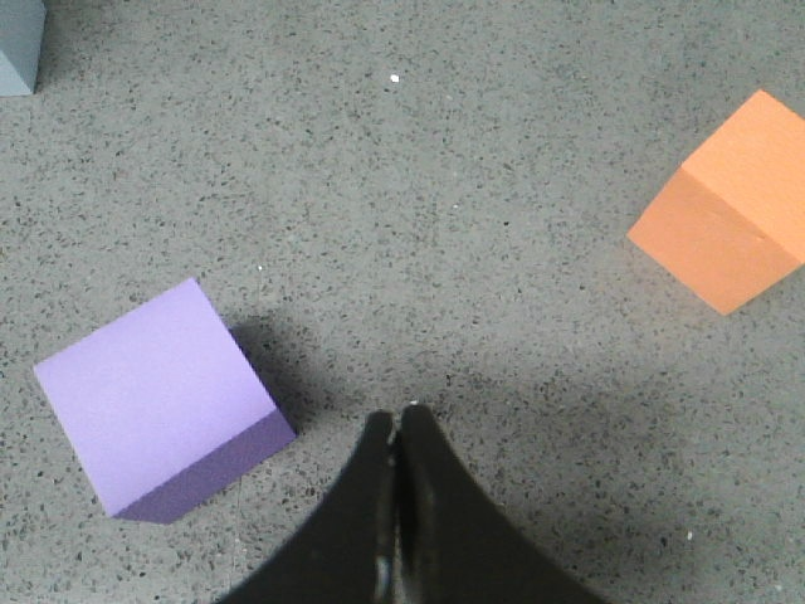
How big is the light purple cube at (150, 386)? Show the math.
Physical size ≈ 7.7 cm
Edges: (113, 322), (212, 493)
Apparent size = √((212 - 113)² + (493 - 322)²) = 198 px
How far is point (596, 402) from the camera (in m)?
0.28
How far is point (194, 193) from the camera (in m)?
0.31
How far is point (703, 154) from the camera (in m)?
0.26
